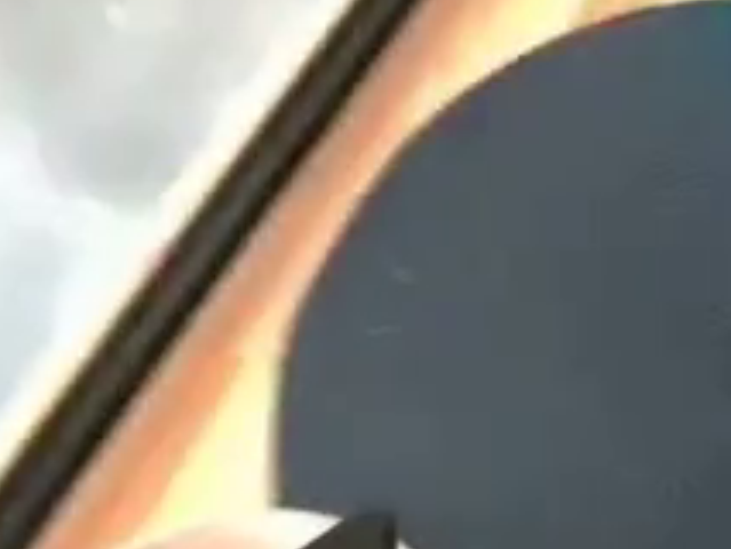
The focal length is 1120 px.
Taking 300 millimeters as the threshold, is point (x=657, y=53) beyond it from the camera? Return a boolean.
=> true
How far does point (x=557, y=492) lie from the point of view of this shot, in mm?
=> The camera is separated from point (x=557, y=492) by 407 millimeters.
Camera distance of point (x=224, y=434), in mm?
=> The image puts point (x=224, y=434) at a depth of 445 millimeters.
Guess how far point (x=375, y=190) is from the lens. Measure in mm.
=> From the viewpoint of this photo, point (x=375, y=190) is 485 millimeters away.
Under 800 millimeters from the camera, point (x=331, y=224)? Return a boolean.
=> true
